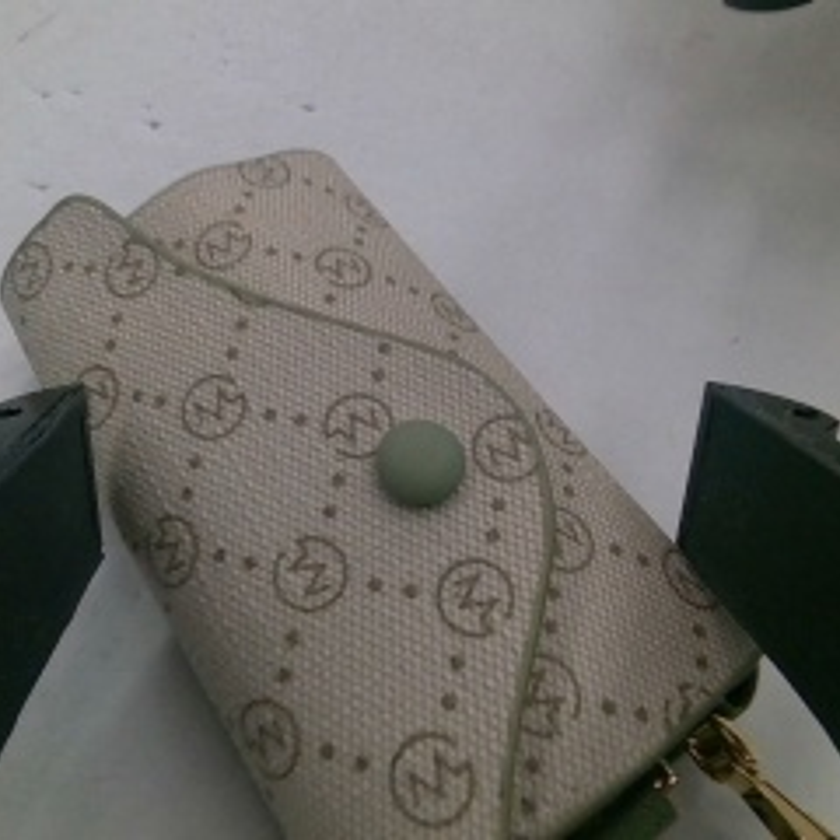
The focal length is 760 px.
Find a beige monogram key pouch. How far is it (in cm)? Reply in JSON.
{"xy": [463, 656], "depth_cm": 7.7}
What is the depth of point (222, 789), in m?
0.10
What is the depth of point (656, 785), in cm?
8.4
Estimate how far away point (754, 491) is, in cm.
7.6
